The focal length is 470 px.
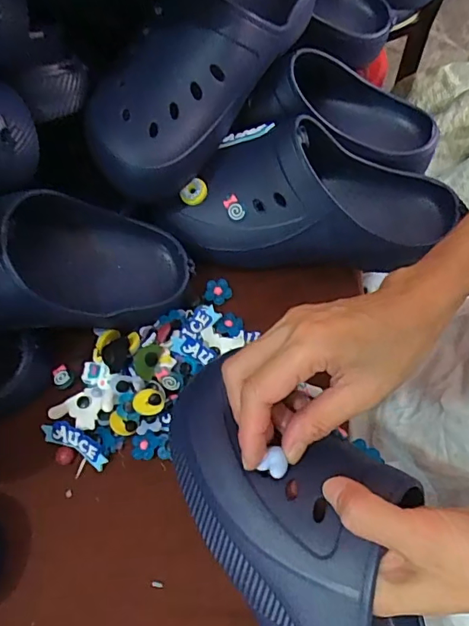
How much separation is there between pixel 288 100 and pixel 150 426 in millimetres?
313

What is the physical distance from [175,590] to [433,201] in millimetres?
392

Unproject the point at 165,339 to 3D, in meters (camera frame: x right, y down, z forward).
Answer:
(-0.060, 0.023, 0.407)

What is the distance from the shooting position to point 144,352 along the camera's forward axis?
0.396 metres

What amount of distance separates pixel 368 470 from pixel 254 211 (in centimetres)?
23.4

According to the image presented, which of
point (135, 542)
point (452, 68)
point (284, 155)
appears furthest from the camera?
point (452, 68)

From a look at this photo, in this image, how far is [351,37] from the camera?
0.521 meters

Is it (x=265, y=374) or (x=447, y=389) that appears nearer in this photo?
(x=265, y=374)

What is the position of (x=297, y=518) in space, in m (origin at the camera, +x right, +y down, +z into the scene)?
(0.034, 0.109, 0.251)

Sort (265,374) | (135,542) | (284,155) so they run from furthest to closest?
(284,155)
(135,542)
(265,374)

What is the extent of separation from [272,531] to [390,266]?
0.276 metres

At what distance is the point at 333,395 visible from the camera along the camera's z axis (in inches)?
10.38

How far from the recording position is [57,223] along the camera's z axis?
1.302 ft

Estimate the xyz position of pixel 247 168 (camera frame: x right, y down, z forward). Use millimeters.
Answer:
(11, -127, 417)

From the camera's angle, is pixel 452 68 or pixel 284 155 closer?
pixel 284 155

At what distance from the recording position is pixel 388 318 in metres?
0.257

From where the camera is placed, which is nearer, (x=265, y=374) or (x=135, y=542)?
(x=265, y=374)

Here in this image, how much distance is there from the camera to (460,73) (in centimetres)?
83.8

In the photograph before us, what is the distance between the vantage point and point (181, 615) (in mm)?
345

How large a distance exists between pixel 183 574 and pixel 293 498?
6.06 inches

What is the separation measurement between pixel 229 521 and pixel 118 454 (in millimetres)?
158

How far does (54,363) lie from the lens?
1.376ft

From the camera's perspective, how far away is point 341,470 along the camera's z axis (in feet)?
0.889
